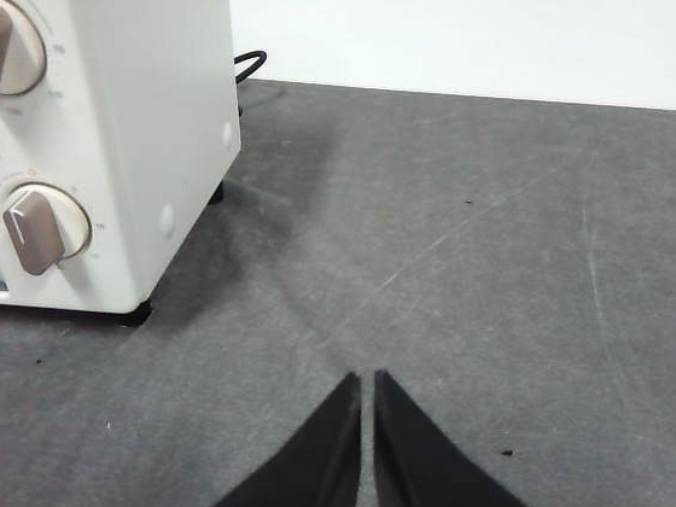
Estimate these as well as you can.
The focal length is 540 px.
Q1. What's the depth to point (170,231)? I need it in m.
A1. 0.300 m.

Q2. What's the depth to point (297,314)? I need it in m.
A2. 0.318 m.

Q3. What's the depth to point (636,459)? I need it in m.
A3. 0.241 m.

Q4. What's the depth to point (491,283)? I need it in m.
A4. 0.349 m.

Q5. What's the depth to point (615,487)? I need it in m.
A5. 0.229 m.

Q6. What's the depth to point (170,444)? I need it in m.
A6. 0.243 m.

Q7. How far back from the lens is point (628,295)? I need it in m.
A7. 0.342 m.

